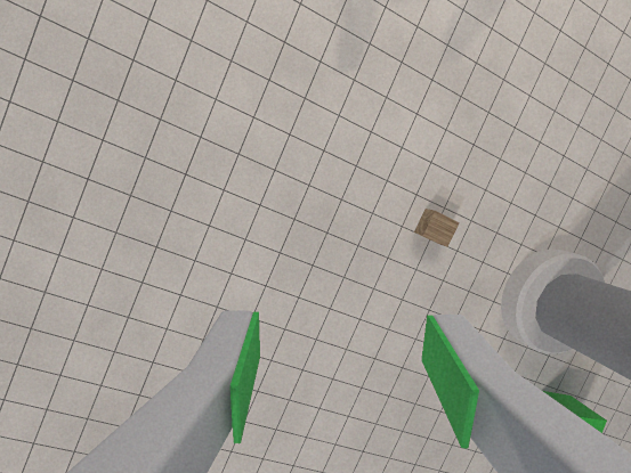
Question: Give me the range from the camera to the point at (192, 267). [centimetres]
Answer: That's 25 cm.

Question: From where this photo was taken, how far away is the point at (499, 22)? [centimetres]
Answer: The camera is 26 cm from the point at (499, 22).

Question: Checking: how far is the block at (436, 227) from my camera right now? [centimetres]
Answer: Roughly 27 cm from the viewpoint.

